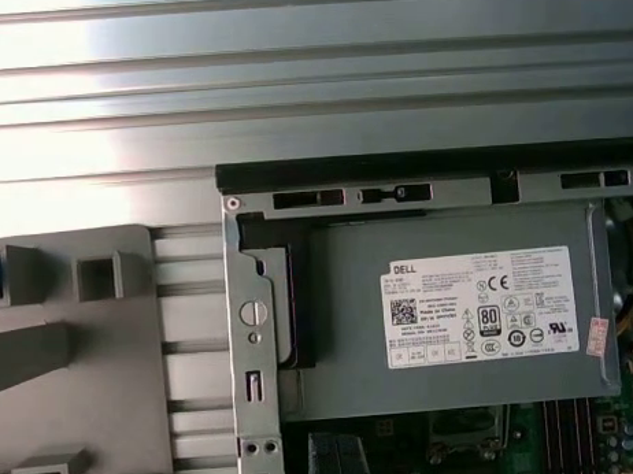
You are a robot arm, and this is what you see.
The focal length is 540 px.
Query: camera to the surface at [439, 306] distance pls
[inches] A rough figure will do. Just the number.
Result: 9
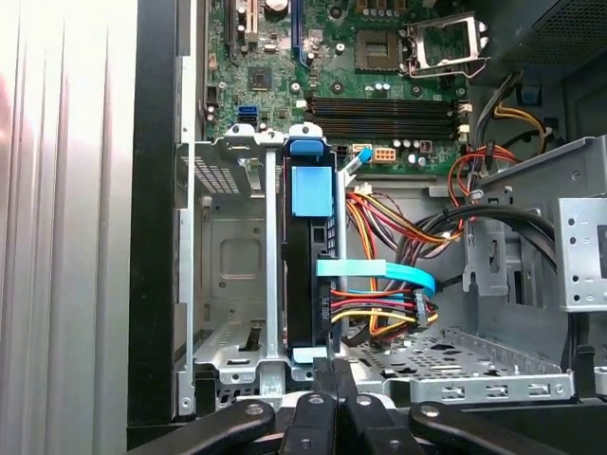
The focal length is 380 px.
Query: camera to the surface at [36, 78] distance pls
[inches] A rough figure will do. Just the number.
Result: 14
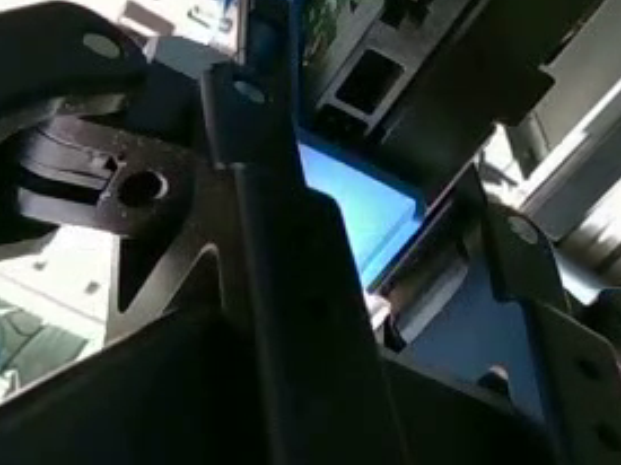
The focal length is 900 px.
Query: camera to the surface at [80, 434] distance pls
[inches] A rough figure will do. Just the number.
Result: 3
